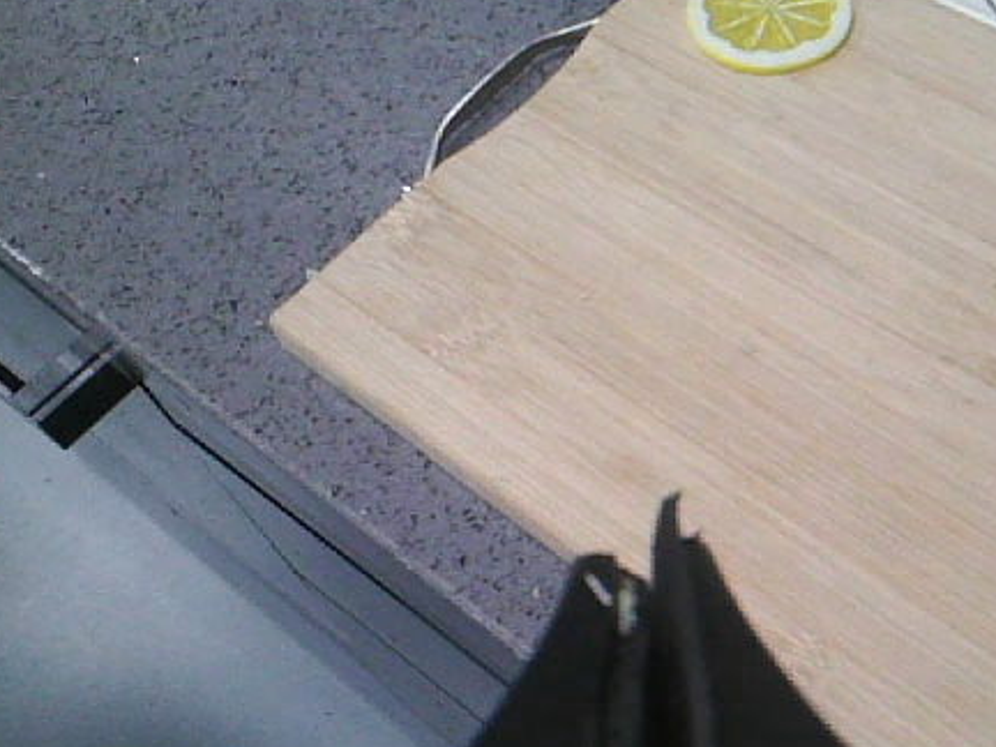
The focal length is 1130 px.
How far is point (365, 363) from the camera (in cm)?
33.6
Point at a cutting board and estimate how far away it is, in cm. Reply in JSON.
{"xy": [983, 346], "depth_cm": 33.0}
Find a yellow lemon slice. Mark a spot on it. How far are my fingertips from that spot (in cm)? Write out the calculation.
Where the fingertips would meet: at (653, 637), depth ≈ 11.7 cm
Yellow lemon slice: at (761, 12), depth ≈ 40.4 cm
Ahead = object depth − fingertip depth = 40.4 − 11.7 = 28.7 cm
Right of the fingertips ≈ 4.6 cm
Down from the fingertips ≈ -14.3 cm
Distance = √(ahead² + right² + down²) = √(28.7² + 4.6² + (-14.3)²) = 32.4 cm
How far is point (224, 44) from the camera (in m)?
0.44
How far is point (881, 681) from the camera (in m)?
0.28
